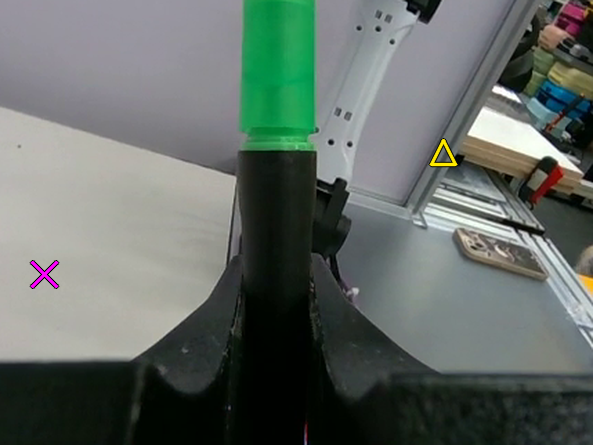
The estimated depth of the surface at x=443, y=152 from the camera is 83.8 centimeters.
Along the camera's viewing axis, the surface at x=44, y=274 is 50.1 centimeters out.
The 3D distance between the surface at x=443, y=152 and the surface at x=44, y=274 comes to 59.2 centimeters.
